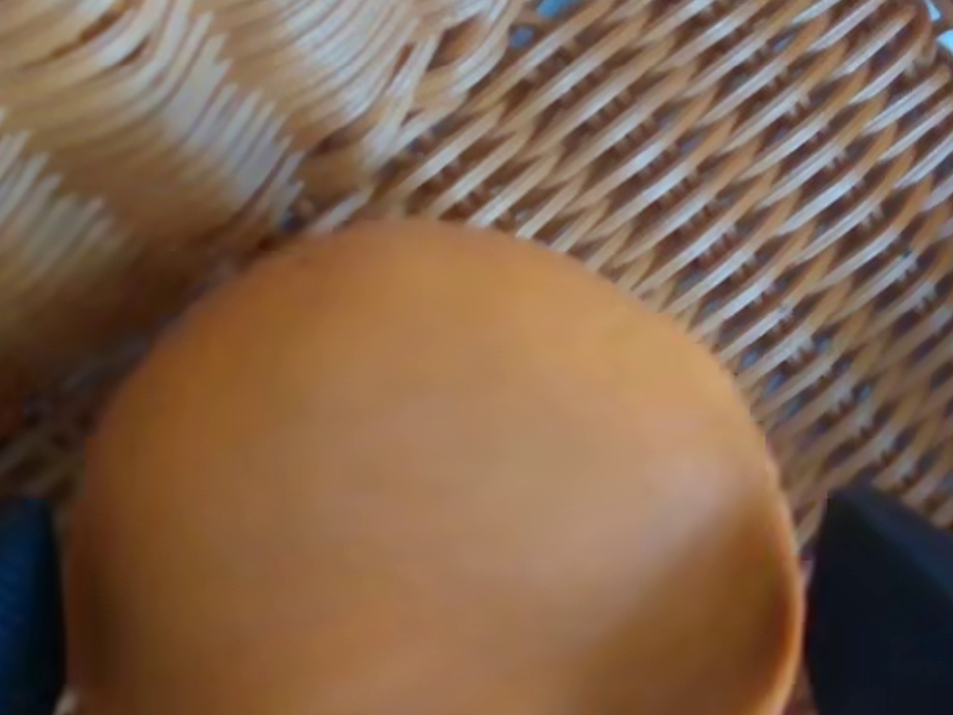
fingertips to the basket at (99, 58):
0.063 metres
